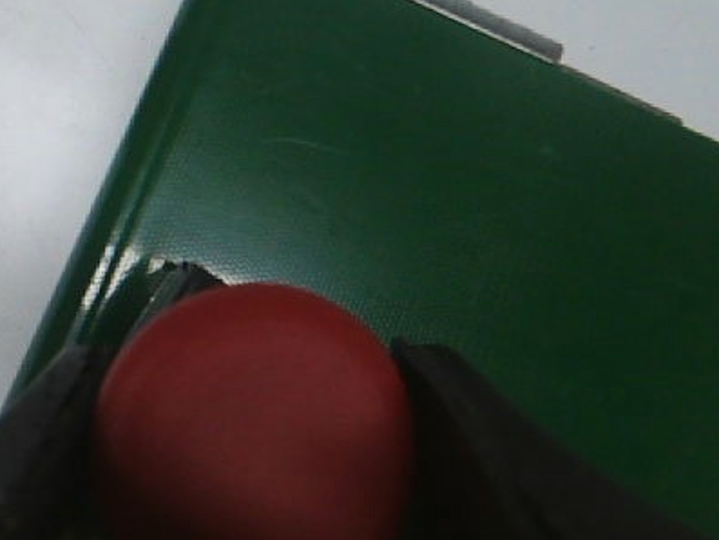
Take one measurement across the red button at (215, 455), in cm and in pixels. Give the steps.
Actual span ≈ 3.8 cm
Edges: (95, 455), (410, 455)
Apparent span = 410 - 95 = 315 px
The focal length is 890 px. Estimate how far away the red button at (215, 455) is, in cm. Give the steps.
Depth = focal length × actual span / apparent span = 890 × 3.8 / 315 = 10.7 cm
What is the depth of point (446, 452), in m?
0.101
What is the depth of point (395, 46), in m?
0.186
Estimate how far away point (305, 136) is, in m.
0.182
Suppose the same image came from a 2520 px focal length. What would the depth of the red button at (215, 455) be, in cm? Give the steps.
Depth = focal length × actual span / apparent span = 2520 × 3.8 / 315 = 30.4 cm
